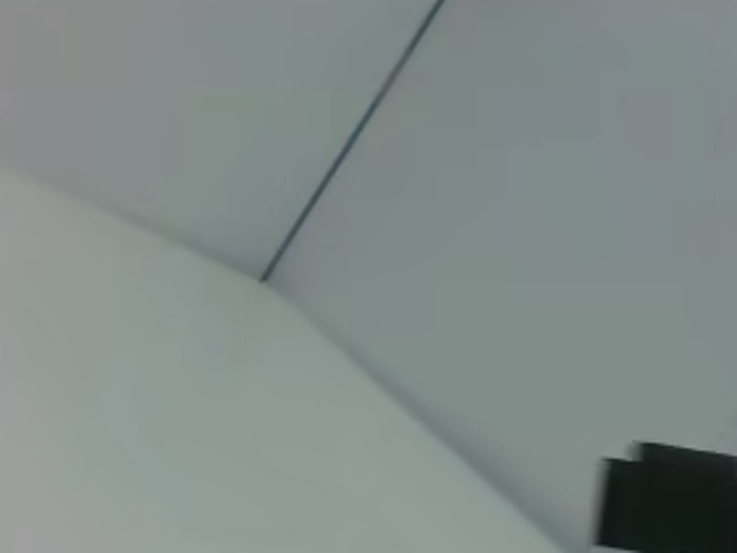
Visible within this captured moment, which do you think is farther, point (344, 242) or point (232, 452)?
point (344, 242)

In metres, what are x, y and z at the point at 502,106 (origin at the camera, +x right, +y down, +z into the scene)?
(0.093, -0.119, 1.134)

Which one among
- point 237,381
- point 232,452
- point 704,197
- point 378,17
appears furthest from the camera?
point 378,17

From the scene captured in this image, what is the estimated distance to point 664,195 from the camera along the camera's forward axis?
1033 mm

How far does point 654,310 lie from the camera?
1.012 m

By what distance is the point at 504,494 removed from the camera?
3.395 ft

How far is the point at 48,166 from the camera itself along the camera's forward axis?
1.048 metres

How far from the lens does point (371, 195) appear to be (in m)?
1.184

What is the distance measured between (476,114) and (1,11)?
344mm

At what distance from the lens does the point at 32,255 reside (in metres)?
0.854

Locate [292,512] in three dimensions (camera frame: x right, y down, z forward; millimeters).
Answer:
(-34, 107, 714)

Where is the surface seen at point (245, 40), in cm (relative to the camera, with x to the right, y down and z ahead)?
(-8.4, -16.0, 110.3)

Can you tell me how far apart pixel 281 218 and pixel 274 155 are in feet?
0.181

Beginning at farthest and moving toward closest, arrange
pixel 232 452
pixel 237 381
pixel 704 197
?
pixel 704 197
pixel 237 381
pixel 232 452

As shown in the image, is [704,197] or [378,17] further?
[378,17]

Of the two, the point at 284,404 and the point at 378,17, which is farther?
the point at 378,17

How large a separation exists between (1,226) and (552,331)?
37.5 cm

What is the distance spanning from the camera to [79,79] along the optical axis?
1.037 meters

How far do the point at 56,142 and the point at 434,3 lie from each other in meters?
0.309

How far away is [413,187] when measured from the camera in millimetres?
1163

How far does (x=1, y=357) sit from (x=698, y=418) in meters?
0.470

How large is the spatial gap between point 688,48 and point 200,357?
15.70 inches

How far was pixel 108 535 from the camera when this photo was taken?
55.5cm
